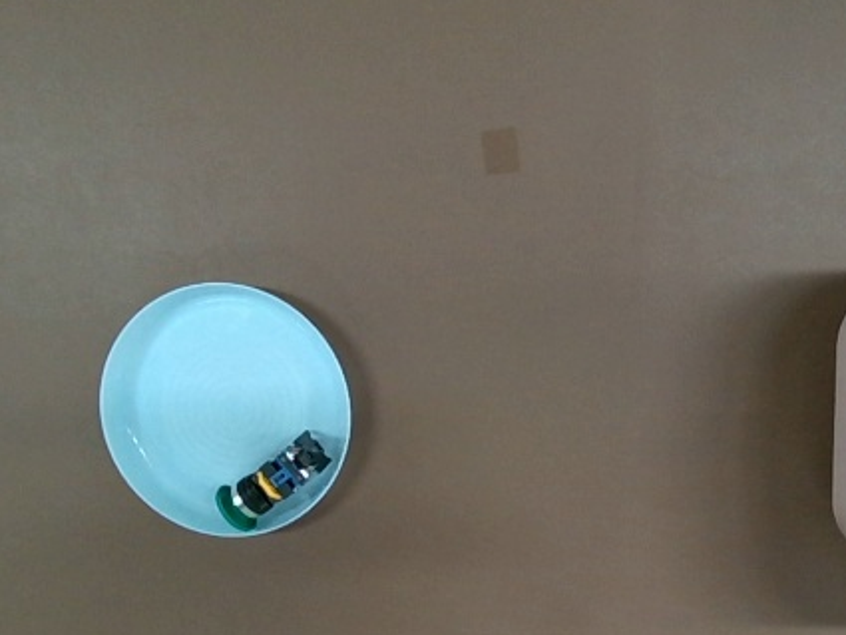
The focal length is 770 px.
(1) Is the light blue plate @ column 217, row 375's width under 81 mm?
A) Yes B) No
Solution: B
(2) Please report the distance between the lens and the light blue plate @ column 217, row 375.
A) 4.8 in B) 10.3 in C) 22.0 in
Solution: C
